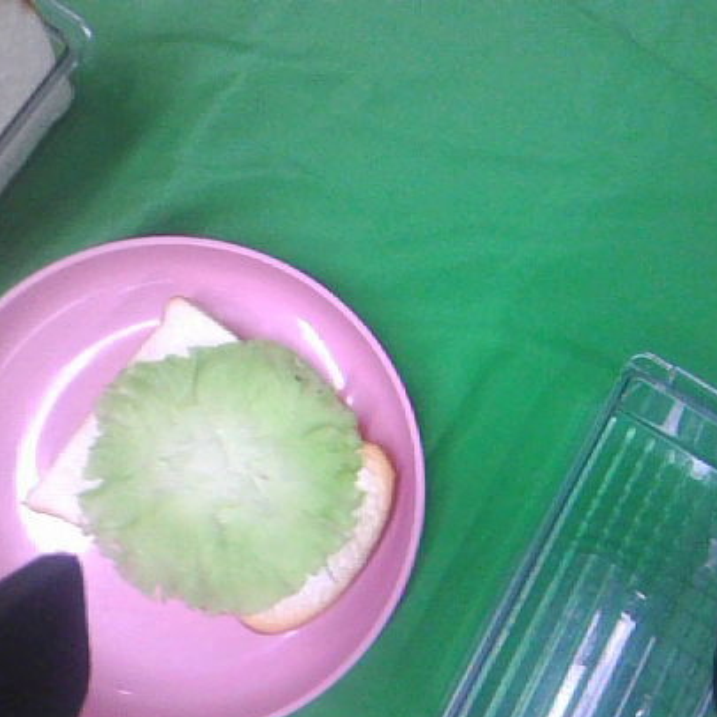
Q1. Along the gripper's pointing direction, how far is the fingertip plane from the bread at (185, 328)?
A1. About 10.1in, forward only.

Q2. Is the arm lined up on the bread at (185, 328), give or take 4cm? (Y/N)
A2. N

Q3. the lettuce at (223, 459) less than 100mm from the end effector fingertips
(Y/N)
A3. N

